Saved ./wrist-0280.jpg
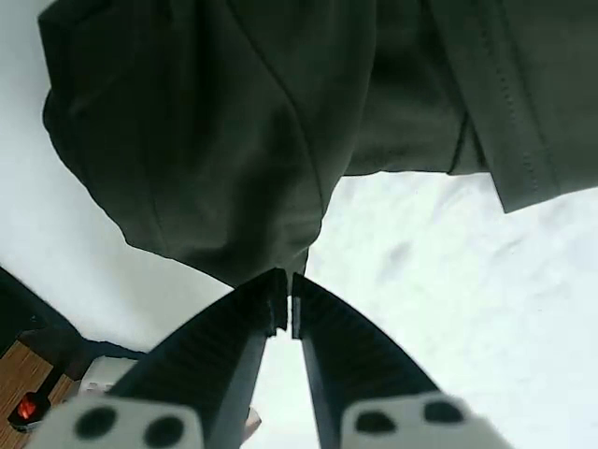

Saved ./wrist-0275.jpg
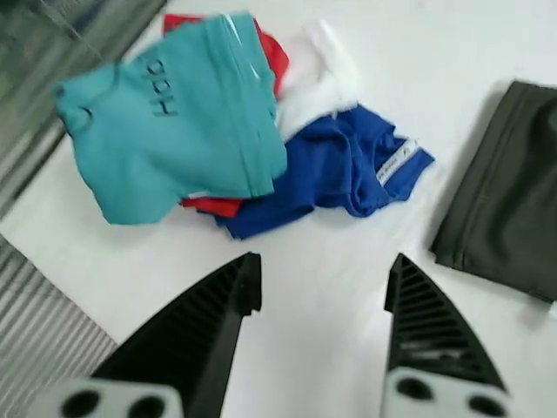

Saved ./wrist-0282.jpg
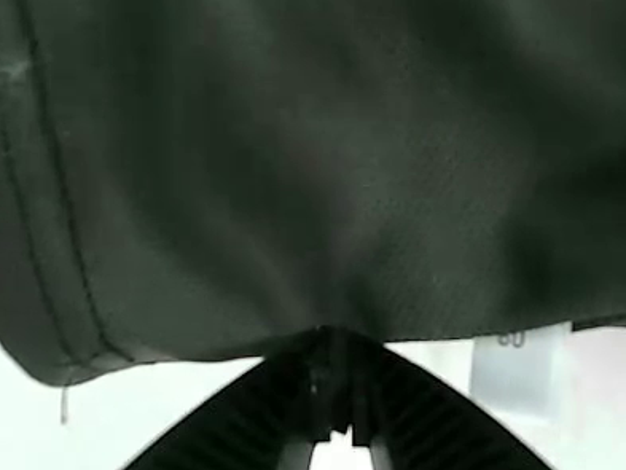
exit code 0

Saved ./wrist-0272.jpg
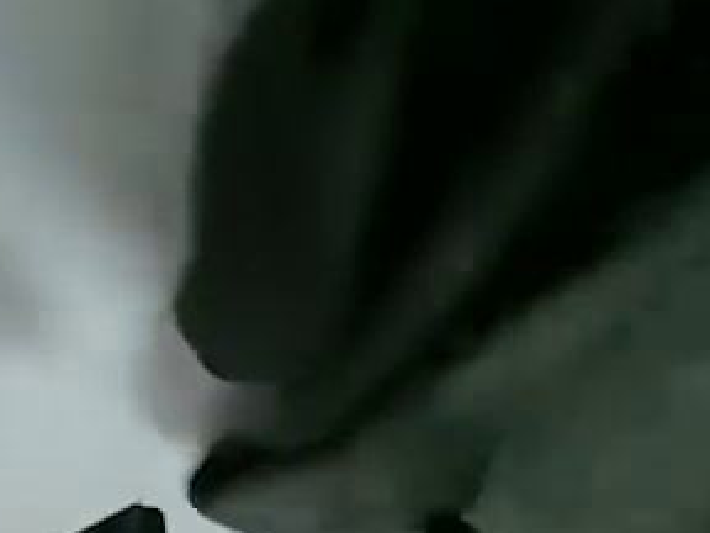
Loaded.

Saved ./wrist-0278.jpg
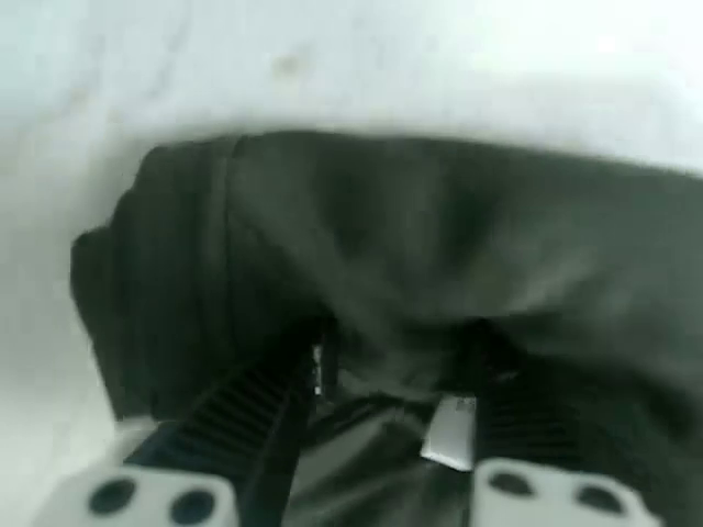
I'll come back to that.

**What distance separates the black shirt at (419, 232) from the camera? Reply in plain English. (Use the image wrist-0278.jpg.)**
That's 11.8 cm.

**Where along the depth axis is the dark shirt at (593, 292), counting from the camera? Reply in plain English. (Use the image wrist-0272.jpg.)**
11.0 cm from the camera.

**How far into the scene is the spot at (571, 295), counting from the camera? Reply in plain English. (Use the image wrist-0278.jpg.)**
Estimated at 11.5 cm.

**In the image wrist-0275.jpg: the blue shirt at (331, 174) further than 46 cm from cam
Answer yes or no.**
no

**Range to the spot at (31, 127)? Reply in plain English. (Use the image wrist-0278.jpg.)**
That's 11.7 cm.

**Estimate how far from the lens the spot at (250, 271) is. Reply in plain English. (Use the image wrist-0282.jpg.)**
Close to 11.7 cm.

